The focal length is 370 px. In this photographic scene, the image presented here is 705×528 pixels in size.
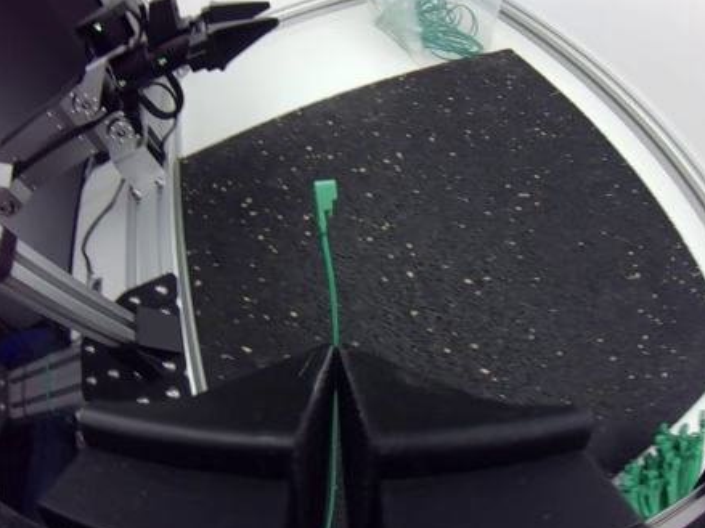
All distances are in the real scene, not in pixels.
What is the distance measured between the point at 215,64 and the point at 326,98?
218mm

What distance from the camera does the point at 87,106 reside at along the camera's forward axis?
0.311 metres

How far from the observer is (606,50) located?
1.403 feet

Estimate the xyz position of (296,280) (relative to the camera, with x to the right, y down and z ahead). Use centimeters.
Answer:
(-5.9, 1.7, 38.3)

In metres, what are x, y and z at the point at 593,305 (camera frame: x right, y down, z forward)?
(0.249, 0.044, 0.317)

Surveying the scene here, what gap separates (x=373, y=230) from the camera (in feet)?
1.297

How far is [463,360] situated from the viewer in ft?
1.050

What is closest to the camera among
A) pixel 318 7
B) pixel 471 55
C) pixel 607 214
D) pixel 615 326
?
pixel 615 326

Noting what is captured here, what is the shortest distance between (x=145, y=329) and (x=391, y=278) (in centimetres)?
24.7

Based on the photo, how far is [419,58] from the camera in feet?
1.735

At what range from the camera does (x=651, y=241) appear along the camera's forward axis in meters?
0.332

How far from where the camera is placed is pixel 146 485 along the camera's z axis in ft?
0.101

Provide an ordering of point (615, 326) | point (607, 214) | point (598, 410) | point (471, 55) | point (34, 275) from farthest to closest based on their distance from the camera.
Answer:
point (471, 55) > point (607, 214) > point (615, 326) > point (598, 410) > point (34, 275)

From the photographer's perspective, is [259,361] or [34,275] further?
[259,361]

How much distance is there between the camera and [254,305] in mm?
377

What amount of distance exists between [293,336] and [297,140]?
0.893 feet

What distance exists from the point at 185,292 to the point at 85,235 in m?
0.278

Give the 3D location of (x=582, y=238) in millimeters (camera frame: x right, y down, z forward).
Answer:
(258, -27, 351)

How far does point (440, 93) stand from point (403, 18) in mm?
152

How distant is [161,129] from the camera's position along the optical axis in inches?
20.08

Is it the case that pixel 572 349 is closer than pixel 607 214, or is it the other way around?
pixel 572 349

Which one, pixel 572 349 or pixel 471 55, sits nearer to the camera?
pixel 572 349

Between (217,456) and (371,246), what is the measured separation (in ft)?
1.165
